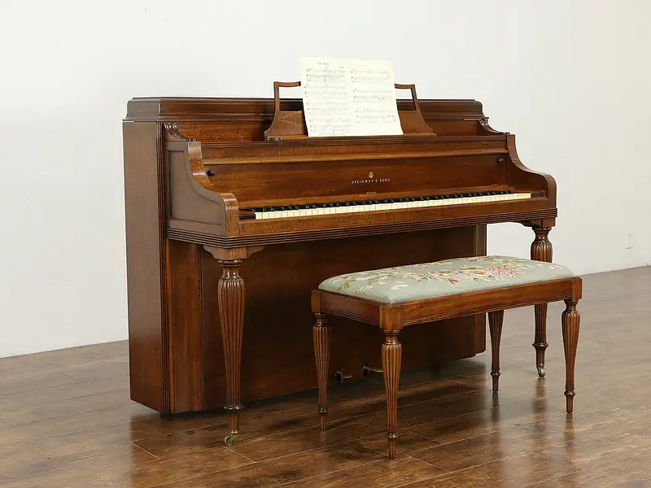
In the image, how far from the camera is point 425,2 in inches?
223

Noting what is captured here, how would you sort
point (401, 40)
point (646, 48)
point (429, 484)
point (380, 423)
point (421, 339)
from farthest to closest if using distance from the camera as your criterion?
point (646, 48), point (401, 40), point (421, 339), point (380, 423), point (429, 484)

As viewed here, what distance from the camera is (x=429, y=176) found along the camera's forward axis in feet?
12.5

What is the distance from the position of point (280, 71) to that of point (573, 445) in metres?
2.78

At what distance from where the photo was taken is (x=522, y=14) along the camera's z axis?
6.12 m

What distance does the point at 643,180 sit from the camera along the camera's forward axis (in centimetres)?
701

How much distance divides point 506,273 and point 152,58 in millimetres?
2282

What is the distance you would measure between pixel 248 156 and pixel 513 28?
10.8ft

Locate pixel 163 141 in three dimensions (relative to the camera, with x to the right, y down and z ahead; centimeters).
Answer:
(-55, -35, 329)

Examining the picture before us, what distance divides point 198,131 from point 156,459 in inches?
44.0

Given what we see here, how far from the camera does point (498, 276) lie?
3233 mm

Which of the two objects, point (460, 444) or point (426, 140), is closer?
point (460, 444)

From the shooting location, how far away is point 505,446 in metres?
3.10

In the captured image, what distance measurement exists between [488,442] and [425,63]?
10.0 feet

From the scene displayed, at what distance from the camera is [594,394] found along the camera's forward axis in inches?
145

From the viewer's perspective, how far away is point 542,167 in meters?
6.37

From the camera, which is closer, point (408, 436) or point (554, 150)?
point (408, 436)

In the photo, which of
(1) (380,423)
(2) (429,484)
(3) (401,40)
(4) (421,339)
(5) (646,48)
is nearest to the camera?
(2) (429,484)

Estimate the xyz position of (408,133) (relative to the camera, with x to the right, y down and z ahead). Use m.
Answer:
(0.33, -0.44, 3.81)

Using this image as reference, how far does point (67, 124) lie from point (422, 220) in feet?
6.20

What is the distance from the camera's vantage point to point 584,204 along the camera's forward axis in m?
6.66

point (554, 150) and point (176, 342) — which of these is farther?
point (554, 150)

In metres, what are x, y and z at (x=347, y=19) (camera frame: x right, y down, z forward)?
(0.12, -1.25, 5.37)
